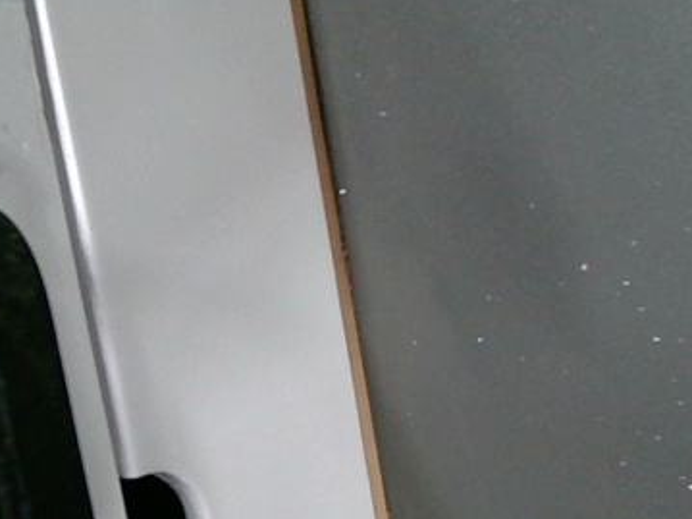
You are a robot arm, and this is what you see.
camera to the surface at 374,273 distance pls
Tell me briefly.
About 26.8 centimeters.
How far away does the surface at 112,110 sit from the point where this was shot? Tell me briefly.
About 17.9 centimeters.
Does the surface at 255,93 fall at a range of less than 10 centimeters from the camera? Return a boolean.
False
Say how far the surface at 627,76 is from the surface at 529,163. Tell me briefly.
approx 3.7 centimeters
Along the viewing direction, how far away is the surface at 193,26? Answer in a sentence.
That's 21.1 centimeters.
Give the depth of the surface at 529,163 relative to the camera. Answer in a sentence.
The surface at 529,163 sits about 23.4 centimeters away.
How far does the surface at 627,76 lie from the point of view of this shot? Answer in a sentence.
The surface at 627,76 sits about 21.6 centimeters away.
